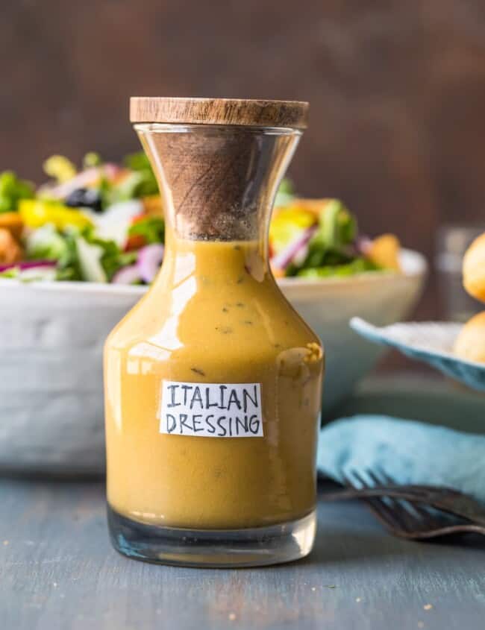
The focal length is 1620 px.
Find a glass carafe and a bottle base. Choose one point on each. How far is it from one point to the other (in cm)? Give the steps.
Glass carafe: at (213, 356), depth ≈ 54.4 cm
Bottle base: at (212, 543), depth ≈ 55.7 cm
Offset across the image ≈ 6.5 cm
Depth offset = 55.7 - 54.4 = 1.3 cm
Straight-line distance = √(offset across the image² + depth offset²) = √(6.5² + 1.3²) = 6.6 cm
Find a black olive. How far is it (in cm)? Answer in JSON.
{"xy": [84, 199], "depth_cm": 75.4}
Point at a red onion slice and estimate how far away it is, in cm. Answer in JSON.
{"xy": [293, 249], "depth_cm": 71.8}
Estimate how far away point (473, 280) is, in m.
0.62
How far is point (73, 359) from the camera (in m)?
0.64
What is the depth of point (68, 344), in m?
0.63
